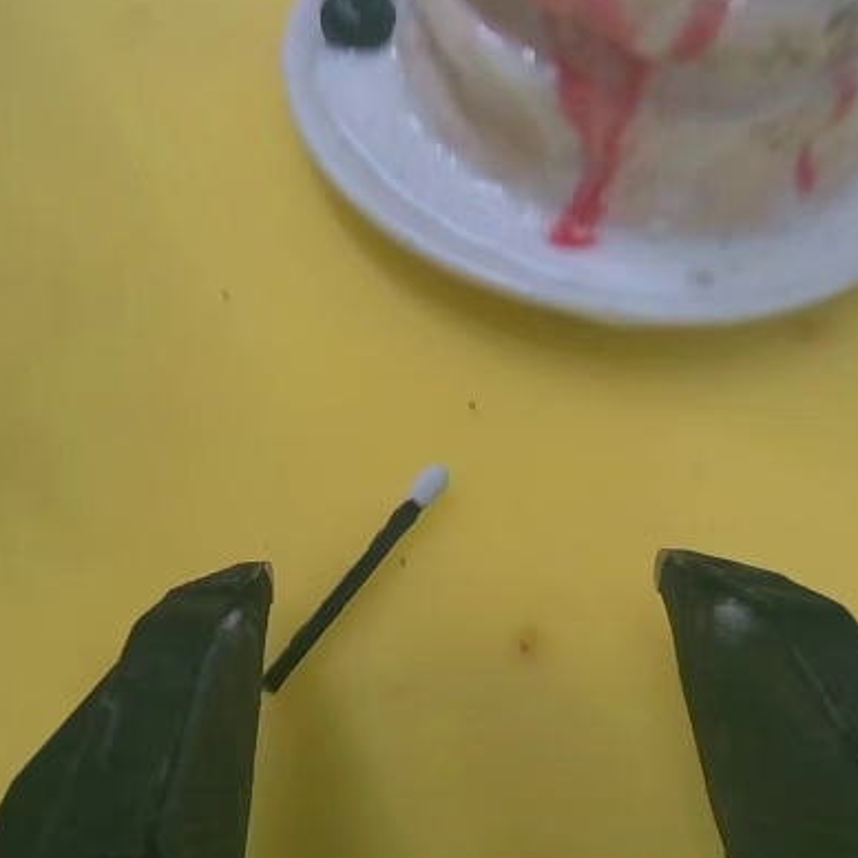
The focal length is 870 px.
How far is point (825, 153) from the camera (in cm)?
12.9
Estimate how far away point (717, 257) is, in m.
0.132
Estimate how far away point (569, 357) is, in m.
0.144
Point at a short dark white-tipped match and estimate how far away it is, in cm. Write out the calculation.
Location: (348, 580)
Edge pixels: (270, 691), (443, 467)
Size in pixels = √((443 - 270)² + (691 - 467)²) = 283 px
Physical size ≈ 3.9 cm
Distance from the camera = focal length · physical size / size in pixels = 870 · 3.9 / 283 = 12.0 cm
